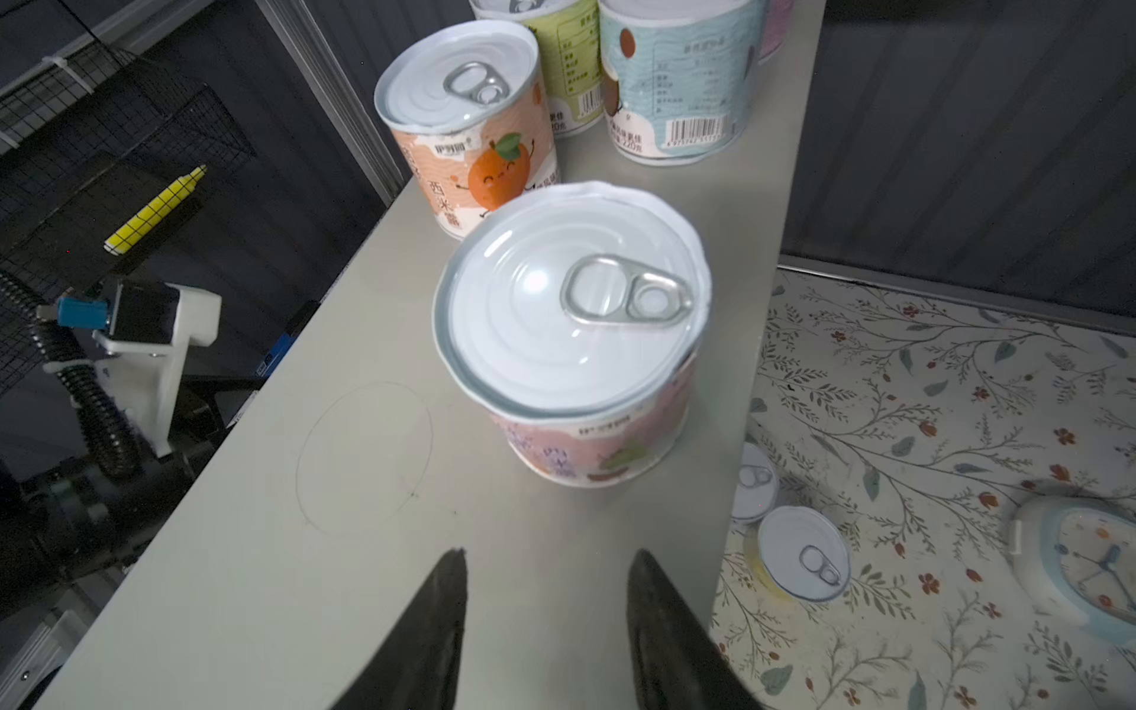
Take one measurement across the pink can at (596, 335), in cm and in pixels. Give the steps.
Real span ≈ 7.3 cm
Endpoints: (436, 294), (693, 360)
Span in the image = √((693 - 436)² + (360 - 294)²) = 265 px
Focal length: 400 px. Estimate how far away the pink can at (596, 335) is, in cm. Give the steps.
Distance from the camera = focal length × real span / span in the image = 400 × 7.3 / 265 = 11.0 cm
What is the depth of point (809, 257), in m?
0.59
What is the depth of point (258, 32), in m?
0.59
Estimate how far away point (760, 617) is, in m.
0.39
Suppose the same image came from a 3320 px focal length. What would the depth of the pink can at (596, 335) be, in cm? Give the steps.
Distance from the camera = focal length × real span / span in the image = 3320 × 7.3 / 265 = 91.5 cm
